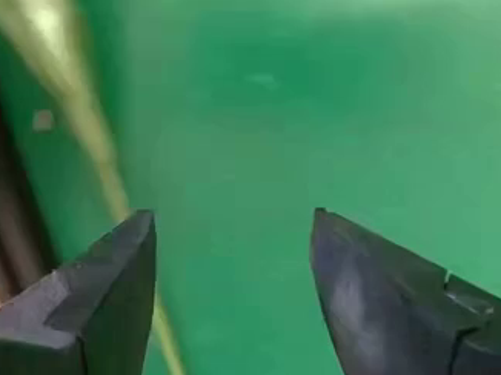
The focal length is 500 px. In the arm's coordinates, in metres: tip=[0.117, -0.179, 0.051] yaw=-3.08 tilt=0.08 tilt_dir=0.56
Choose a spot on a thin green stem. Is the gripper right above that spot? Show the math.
Thin green stem: pixel (65, 65)
Where the gripper would land: (233, 136)
Offset right in the image ≈ -0.053 m
Offset up in the image ≈ 0.023 m
Image right, in the arm's axes = (cos(yaw), sin(yaw)) = (cos(-3.08), sin(-3.08)) = (-0.998, -0.062)
Image up, in the arm's axes = (-sin(yaw), cos(yaw)) = (0.062, -0.998)
Move = offset right * image right + offset up * image up = -0.053 * (-0.998, -0.062) + 0.023 * (0.062, -0.998) = (0.054, -0.020) m
Target = tip + move = (0.117, -0.179) + (0.054, -0.020) = (0.171, -0.199) m
Distance to move = sqrt(0.054^2 + (-0.020)^2) = 0.058 m
Lined up (within 0.02 m)? 0.058 >= 0.02, so no
